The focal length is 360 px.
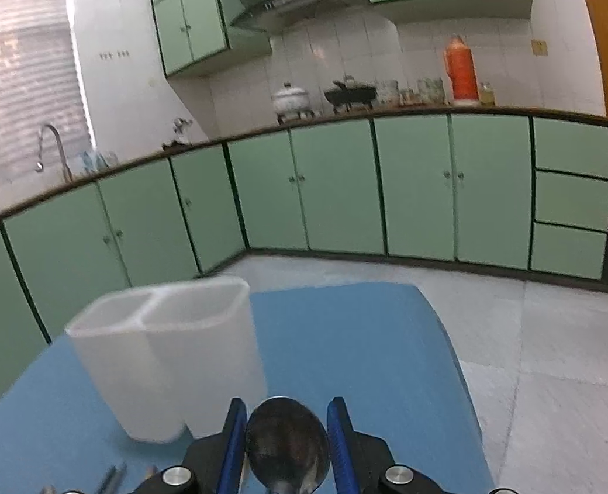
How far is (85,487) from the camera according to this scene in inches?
8.50

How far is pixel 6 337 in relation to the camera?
1.069 m

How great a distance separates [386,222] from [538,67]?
131.0 centimetres

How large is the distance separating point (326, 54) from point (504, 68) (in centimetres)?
110.9

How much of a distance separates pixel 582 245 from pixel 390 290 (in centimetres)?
136.1

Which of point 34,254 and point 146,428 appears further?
point 34,254

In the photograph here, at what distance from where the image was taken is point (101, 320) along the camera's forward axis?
0.909 ft

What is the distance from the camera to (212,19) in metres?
1.934

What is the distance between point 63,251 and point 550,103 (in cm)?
253.7

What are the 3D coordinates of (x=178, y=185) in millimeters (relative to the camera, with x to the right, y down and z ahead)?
(-672, -352, 1857)

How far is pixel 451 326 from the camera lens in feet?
4.084

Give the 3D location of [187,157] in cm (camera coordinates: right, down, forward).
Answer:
(-63.6, -52.1, 191.1)

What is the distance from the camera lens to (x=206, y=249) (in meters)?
2.047

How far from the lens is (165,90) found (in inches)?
91.81

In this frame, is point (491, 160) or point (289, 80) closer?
point (491, 160)

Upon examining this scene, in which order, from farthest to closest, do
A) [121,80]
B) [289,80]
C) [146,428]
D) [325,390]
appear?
[289,80] > [121,80] > [325,390] > [146,428]

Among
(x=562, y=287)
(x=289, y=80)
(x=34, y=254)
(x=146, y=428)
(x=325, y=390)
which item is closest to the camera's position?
(x=146, y=428)

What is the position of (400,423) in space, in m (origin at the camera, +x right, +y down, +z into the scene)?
(0.081, 0.140, 0.260)

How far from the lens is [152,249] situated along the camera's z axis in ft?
5.621

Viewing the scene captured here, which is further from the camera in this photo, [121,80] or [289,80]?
[289,80]

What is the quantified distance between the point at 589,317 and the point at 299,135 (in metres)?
1.624

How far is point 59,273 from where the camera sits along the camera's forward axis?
129.6 centimetres

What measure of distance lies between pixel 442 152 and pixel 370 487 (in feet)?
5.348
